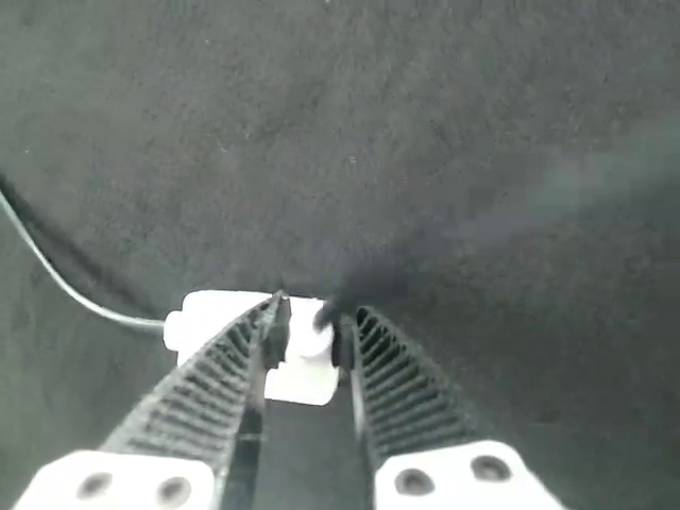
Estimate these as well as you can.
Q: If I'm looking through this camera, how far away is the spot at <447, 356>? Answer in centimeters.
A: 14.7 centimeters
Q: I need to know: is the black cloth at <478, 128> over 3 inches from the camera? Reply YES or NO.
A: YES
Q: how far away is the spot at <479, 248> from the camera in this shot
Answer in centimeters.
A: 14.3 centimeters
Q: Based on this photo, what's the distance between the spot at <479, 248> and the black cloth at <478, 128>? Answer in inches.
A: 1.4 inches
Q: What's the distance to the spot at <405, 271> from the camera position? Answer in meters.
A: 0.147 meters
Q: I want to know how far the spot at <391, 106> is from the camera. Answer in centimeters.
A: 14.4 centimeters
